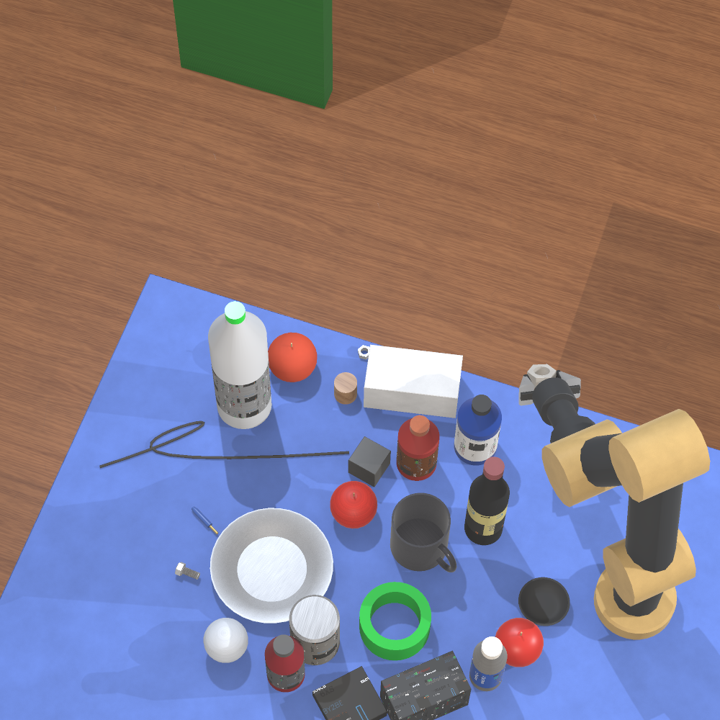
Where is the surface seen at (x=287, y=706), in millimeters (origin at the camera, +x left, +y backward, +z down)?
(108, -2806, 515)

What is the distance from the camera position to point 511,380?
3870 mm

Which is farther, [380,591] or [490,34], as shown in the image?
[490,34]

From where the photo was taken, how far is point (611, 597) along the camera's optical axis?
9.362 feet

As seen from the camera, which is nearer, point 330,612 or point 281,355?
point 330,612

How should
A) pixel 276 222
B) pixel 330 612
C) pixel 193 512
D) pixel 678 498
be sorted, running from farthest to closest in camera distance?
pixel 276 222 > pixel 193 512 > pixel 330 612 > pixel 678 498

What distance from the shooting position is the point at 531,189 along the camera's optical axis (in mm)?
4086

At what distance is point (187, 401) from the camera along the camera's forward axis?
3.039 m

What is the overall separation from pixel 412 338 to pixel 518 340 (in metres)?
0.219

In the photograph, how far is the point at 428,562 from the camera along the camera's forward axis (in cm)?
288.1

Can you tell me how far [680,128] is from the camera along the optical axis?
416.2 cm

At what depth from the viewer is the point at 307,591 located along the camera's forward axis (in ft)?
9.450

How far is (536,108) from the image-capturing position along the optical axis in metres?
4.184

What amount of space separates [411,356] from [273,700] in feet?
1.917

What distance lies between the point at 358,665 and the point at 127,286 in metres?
1.371

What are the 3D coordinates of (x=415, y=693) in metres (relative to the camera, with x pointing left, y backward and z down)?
(-0.081, -2.736, 0.484)

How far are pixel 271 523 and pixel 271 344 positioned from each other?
29.6 centimetres
